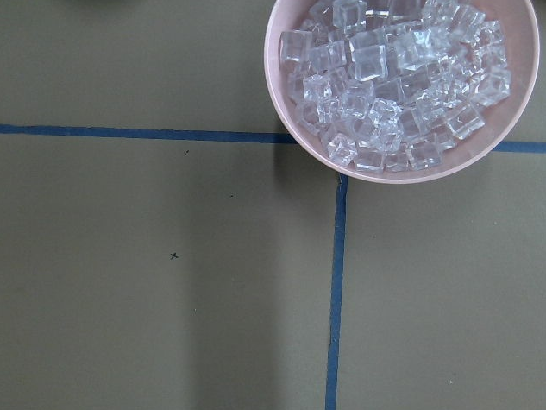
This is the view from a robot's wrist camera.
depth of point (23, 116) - 0.432 metres.
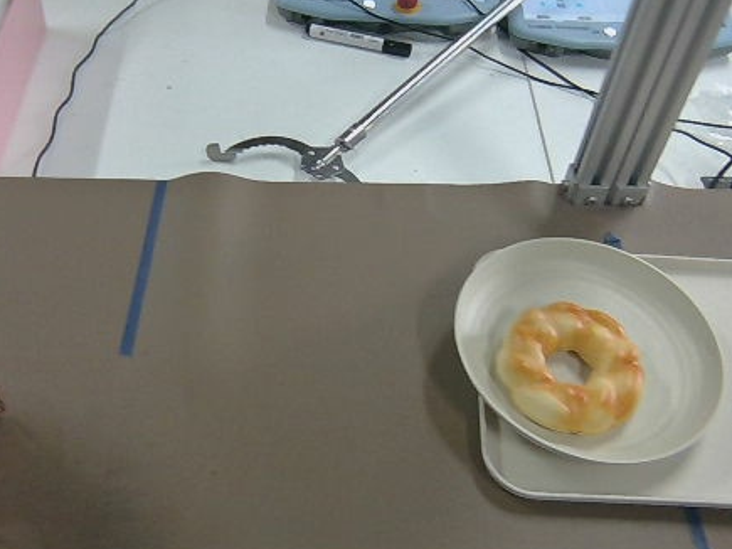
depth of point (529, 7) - 1.059 metres.
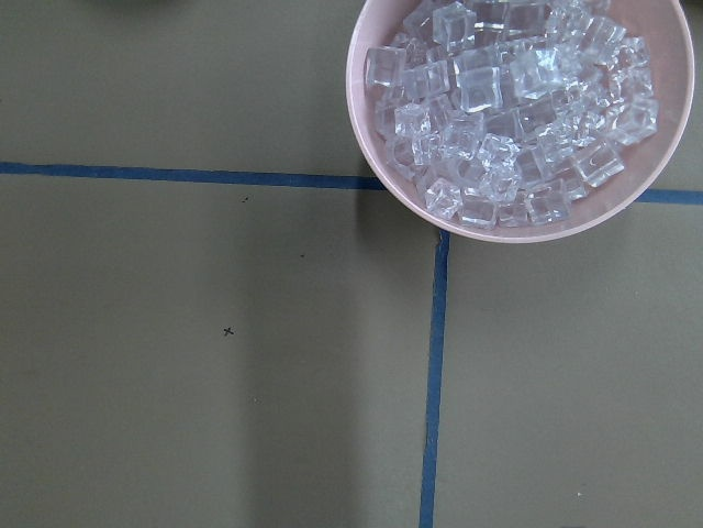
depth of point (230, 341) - 0.414 metres.
